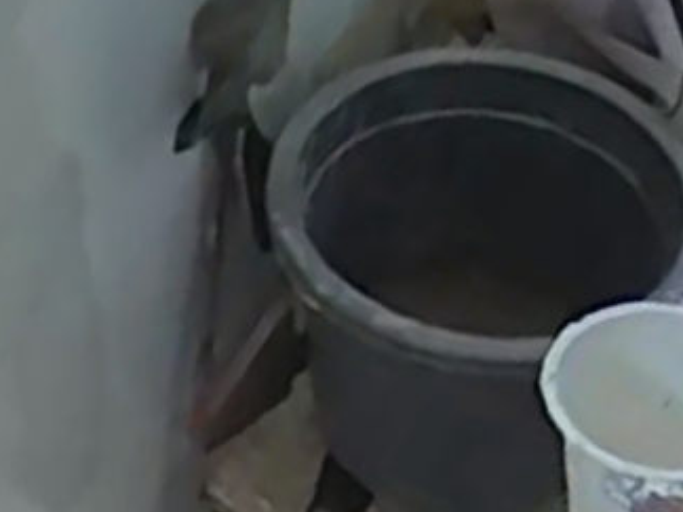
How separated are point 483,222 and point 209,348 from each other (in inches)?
9.14

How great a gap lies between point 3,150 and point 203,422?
38.8 centimetres

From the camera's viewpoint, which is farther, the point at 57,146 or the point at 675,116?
the point at 675,116

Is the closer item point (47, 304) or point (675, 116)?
point (47, 304)

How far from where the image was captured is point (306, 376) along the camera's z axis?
1.27 m

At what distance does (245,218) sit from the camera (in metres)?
1.15

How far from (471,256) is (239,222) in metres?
0.20

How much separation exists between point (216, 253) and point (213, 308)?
0.173 ft

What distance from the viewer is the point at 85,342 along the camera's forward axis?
3.415ft

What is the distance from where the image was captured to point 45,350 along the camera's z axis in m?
1.00

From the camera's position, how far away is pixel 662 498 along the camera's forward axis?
585 millimetres

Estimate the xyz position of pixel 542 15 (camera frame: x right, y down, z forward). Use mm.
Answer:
(170, -202, 1323)

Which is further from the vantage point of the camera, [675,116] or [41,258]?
[675,116]

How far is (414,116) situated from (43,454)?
1.187ft

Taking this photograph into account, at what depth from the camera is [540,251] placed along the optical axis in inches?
48.10

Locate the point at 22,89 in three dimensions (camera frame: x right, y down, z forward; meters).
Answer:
(-0.176, -0.092, 0.870)

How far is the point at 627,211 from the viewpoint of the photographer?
3.858 feet

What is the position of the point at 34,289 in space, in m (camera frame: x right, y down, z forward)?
(-0.187, 0.021, 0.963)

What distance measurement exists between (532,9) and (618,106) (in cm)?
23.1

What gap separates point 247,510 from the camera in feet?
3.96

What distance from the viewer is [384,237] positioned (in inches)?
48.95
